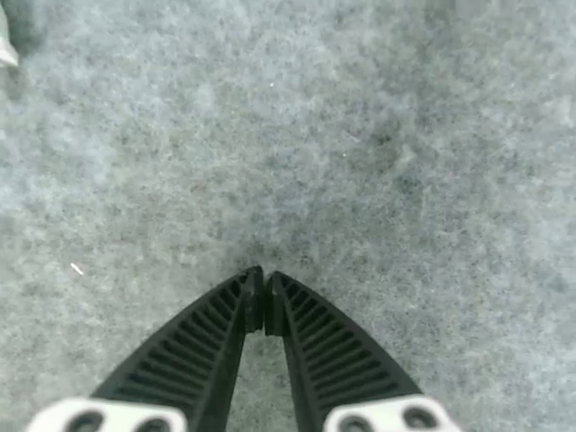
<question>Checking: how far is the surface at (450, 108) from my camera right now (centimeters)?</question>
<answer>The camera is 12.7 cm from the surface at (450, 108).</answer>
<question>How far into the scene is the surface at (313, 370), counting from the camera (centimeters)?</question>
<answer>Close to 8.7 cm.</answer>
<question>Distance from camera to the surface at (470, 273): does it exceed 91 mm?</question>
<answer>Yes.</answer>
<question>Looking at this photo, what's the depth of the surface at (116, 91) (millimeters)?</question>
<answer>Roughly 120 mm.</answer>
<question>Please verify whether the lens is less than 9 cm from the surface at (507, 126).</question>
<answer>No.</answer>
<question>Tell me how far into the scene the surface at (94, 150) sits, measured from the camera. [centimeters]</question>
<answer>It's about 12.1 cm away.</answer>
